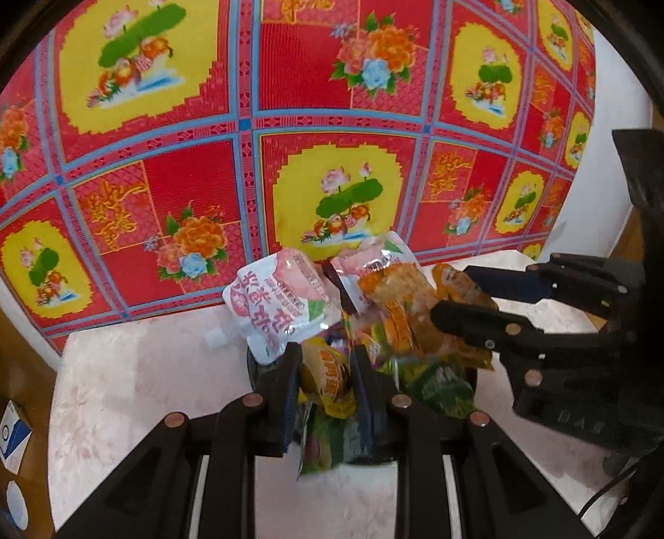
1. Tell me the distance from the viewpoint to the spot at <468, 201>. Measure in cm. Format: JSON
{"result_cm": 26.2}
2. Estimate how far from the lens the spot at <360, 184> is. Measure in cm. Format: JSON
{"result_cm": 20.5}
3. Camera distance of the spot at <495, 146>? Measure in cm. Format: JSON
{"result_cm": 22.0}
4. Give the depth of the spot at <357, 165> relative to the camera. Measure in cm. Format: JSON
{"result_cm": 19.3}
5. Is the distance from the camera to the spot at <179, 135> smaller than the distance from the camera to the spot at <494, 111>? Format: JSON
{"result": true}
6. If I'm looking through this camera, how far away is the spot at <231, 143>? Measure in cm. Format: JSON
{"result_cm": 14.7}
7. Judging from the image, how far is the spot at <231, 143> from the spot at <357, 165>? Measure in cm. Format: JSON
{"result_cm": 9.7}
8. Estimate the distance that separates the spot at <179, 135> and the spot at <495, 146>. Measure in cm. Format: JSON
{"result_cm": 29.7}
